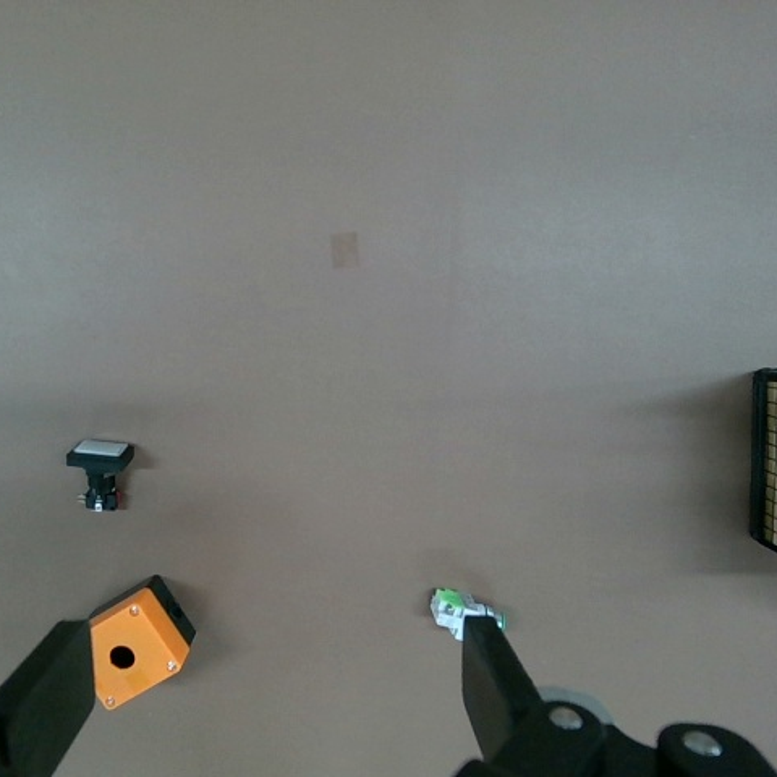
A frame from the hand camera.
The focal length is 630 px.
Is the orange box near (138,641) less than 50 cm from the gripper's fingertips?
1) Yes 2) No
1) Yes
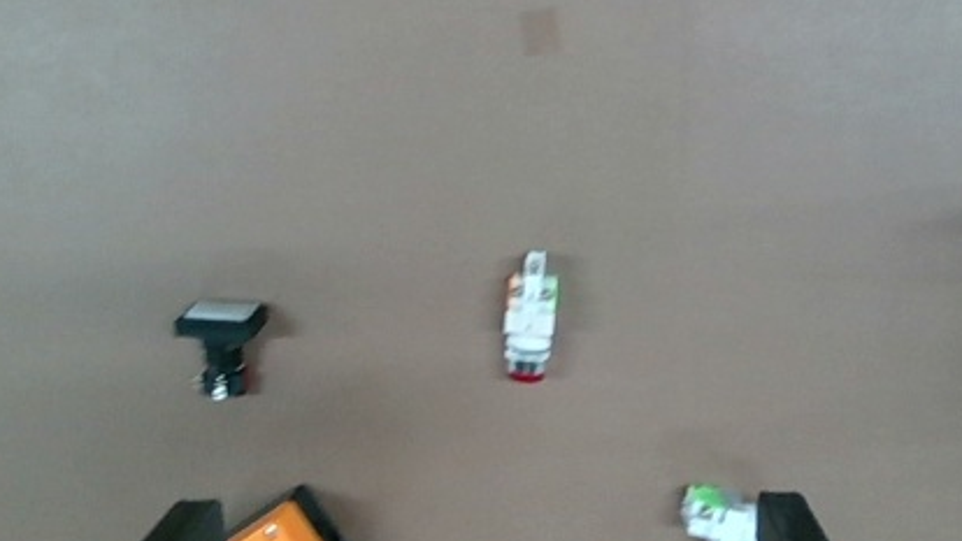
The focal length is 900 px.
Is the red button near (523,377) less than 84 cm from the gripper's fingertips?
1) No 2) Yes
2) Yes
